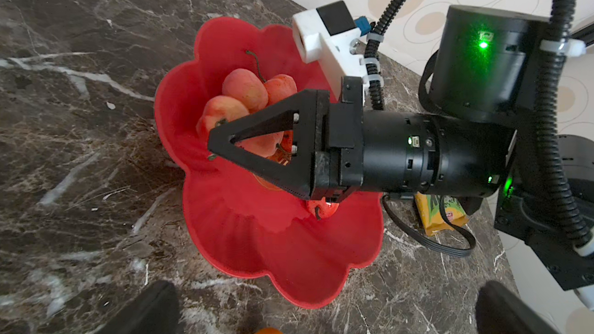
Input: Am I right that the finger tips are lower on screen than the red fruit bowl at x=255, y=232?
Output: Yes.
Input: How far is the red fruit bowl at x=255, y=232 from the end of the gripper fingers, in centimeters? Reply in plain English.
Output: The red fruit bowl at x=255, y=232 lies roughly 18.5 cm from the fingertips.
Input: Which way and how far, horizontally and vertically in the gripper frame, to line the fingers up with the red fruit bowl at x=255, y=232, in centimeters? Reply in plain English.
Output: To line the gripper up with the red fruit bowl at x=255, y=232 in its own frame, it should move 6.1 cm to the left and 11.1 cm down.
